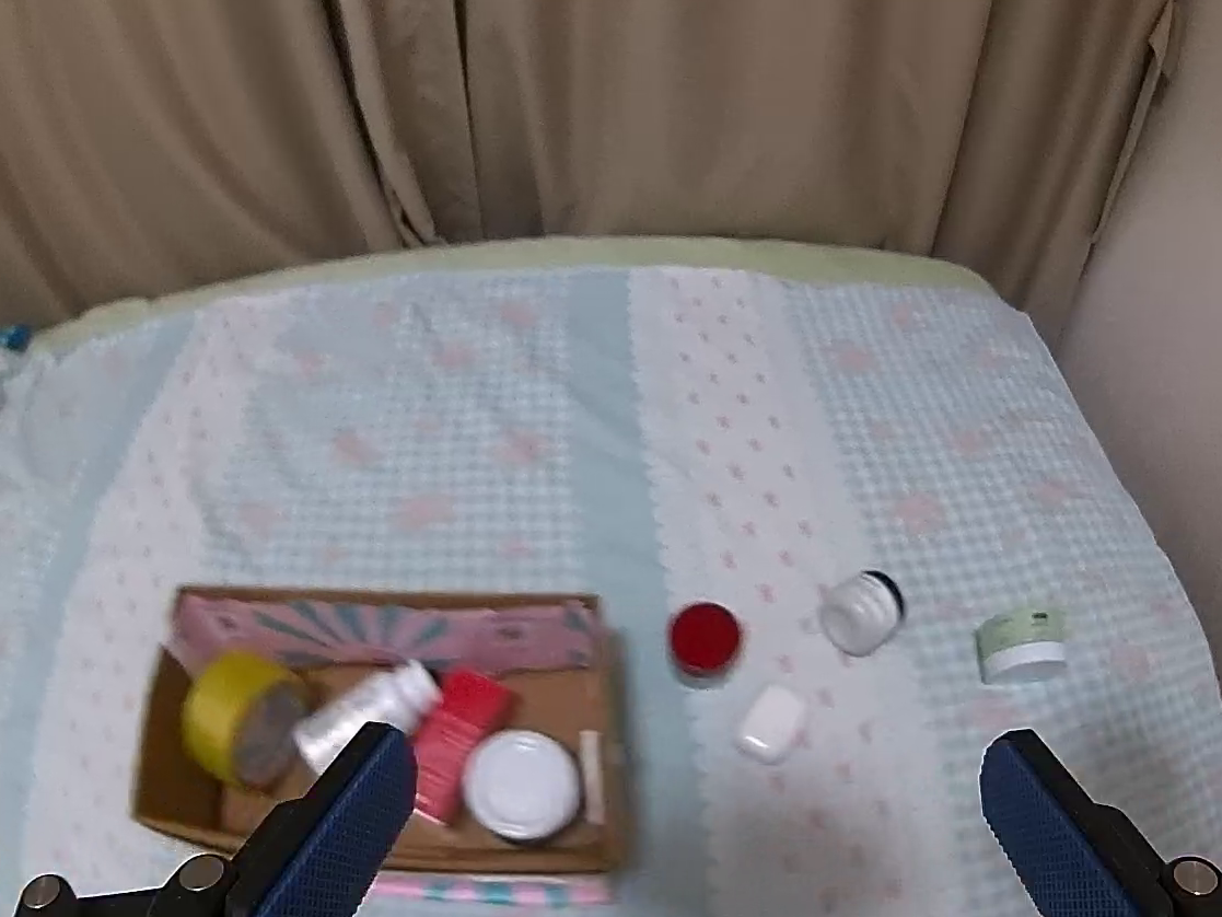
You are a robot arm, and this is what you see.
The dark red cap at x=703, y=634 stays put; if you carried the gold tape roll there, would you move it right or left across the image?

right

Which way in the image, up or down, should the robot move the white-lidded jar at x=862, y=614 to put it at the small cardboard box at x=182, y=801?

down

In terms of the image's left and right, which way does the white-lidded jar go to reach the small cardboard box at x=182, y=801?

left

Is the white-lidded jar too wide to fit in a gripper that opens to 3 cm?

Yes

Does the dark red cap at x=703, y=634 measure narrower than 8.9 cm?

Yes

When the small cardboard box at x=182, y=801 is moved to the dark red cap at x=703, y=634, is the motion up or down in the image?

up

